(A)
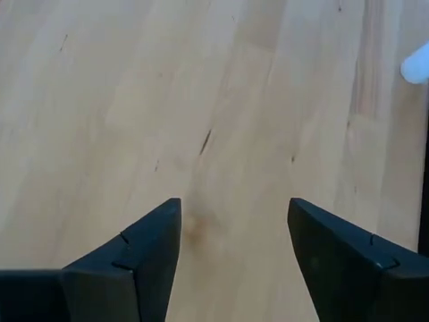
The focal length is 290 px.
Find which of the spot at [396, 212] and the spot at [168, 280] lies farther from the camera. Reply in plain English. The spot at [396, 212] is further away.
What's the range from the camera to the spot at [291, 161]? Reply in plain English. Estimated at 11.4 inches.
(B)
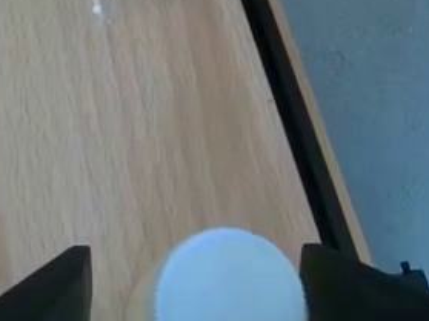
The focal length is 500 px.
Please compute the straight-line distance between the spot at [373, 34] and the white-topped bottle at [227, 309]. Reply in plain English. Estimated: 54.5 inches.
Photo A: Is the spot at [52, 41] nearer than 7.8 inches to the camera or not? Nope
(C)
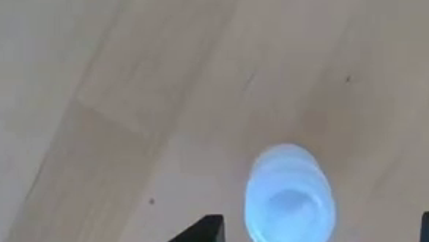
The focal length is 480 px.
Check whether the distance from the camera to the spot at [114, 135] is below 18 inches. Yep
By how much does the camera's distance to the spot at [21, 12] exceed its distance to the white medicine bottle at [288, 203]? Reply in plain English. by 2.8 inches
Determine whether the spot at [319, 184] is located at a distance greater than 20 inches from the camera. Nope
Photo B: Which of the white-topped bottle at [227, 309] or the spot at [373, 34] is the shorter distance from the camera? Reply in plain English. Should be the white-topped bottle at [227, 309].
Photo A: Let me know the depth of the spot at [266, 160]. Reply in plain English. Roughly 11.2 inches.
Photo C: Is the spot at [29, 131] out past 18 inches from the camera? Nope
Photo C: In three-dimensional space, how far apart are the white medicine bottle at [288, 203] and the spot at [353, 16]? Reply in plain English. My estimate is 3.8 inches.
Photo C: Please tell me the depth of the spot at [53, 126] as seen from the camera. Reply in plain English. Its depth is about 9.0 inches.
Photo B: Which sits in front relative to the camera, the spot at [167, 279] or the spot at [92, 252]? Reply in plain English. The spot at [167, 279], by the look of it.
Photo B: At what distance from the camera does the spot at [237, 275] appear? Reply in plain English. Looks like 3.3 inches.
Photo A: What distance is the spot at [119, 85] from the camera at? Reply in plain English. 11.1 inches.
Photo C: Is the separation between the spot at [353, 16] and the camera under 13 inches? Yep
